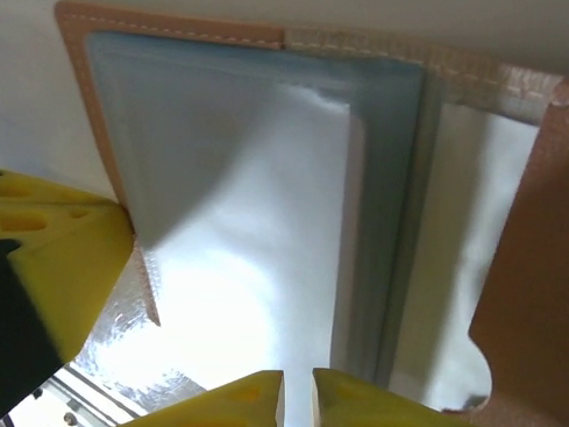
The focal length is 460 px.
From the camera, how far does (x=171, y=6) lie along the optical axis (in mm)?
90

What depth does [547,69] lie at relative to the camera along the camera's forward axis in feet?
0.197

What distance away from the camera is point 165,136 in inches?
3.60

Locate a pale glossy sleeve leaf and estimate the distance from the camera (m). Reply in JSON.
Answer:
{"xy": [260, 206], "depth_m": 0.084}

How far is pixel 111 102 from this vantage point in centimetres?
9.7

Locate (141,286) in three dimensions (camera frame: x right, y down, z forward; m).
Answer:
(-0.048, 0.025, 0.154)

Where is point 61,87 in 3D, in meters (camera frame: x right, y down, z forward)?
(-0.060, -0.034, 0.124)

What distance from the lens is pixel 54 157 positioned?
0.476ft

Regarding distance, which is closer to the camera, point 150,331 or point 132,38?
point 132,38

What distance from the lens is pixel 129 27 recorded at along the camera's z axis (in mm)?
96

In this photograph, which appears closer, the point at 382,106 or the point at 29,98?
the point at 382,106

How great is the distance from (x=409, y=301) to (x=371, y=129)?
0.040 meters

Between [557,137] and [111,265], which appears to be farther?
[111,265]

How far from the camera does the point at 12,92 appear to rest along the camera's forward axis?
140 mm

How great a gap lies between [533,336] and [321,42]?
61 mm

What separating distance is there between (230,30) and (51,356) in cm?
8.7

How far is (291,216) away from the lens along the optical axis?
8.1 centimetres

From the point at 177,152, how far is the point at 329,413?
56 mm
